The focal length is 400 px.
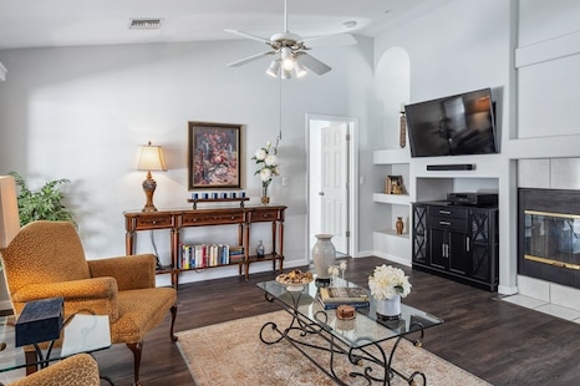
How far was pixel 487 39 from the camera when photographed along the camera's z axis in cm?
433

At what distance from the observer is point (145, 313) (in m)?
2.67

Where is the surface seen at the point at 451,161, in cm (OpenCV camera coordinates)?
(204, -40, 487)

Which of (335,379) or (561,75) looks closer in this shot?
(335,379)

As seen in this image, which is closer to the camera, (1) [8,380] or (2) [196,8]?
(1) [8,380]

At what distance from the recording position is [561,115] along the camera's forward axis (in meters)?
3.75

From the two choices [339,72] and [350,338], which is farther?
[339,72]

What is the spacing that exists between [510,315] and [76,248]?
12.2ft

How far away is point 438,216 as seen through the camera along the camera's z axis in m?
4.91

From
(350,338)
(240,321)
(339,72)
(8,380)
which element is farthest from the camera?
(339,72)

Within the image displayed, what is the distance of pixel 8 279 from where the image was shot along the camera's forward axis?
2.54m

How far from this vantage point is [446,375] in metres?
2.62

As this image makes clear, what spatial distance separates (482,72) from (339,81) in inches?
84.6

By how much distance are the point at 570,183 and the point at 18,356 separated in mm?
4454

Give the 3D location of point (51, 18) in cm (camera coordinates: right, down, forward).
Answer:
(-203, -151, 350)

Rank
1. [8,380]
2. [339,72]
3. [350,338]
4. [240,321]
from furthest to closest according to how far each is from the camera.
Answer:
[339,72] → [240,321] → [8,380] → [350,338]

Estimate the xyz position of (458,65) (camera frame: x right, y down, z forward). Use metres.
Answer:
(2.11, -1.59, 4.73)

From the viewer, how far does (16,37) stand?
154 inches

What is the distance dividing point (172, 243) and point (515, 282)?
3.91m

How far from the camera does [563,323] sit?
136 inches

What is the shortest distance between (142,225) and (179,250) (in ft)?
1.76

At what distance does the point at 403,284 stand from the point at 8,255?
2.37 metres

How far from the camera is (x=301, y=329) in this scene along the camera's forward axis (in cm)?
324
